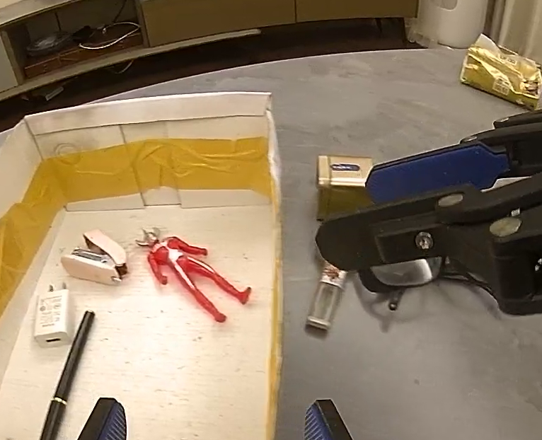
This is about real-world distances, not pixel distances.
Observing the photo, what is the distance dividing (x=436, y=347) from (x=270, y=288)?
143 millimetres

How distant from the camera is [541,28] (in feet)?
5.247

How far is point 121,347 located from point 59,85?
5.461 ft

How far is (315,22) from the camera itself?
181.7 centimetres

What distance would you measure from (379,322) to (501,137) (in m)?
0.210

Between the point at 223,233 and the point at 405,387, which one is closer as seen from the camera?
the point at 405,387

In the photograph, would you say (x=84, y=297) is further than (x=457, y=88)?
No

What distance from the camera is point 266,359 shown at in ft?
1.000

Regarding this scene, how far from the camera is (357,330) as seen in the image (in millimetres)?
323

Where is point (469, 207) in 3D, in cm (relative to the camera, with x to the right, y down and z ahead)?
(4.9, -0.5, 10.0)

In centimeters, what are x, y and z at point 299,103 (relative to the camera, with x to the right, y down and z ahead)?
(4.0, -15.7, 57.0)

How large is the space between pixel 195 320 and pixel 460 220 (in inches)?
10.30

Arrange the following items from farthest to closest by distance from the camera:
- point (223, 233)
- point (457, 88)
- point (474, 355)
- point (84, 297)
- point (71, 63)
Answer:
point (71, 63), point (457, 88), point (223, 233), point (84, 297), point (474, 355)

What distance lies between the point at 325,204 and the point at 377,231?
10.51 inches

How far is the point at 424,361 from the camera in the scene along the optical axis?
0.992ft

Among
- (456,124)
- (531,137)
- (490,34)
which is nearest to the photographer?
(531,137)

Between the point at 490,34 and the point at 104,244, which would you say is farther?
the point at 490,34

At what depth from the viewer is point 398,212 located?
12.4cm

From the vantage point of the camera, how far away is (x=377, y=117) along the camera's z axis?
546mm

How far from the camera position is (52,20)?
5.047ft

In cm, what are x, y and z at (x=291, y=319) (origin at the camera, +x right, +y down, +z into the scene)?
(1.6, 7.7, 33.2)

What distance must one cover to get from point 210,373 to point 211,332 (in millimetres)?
35

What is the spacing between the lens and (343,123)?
0.534 m
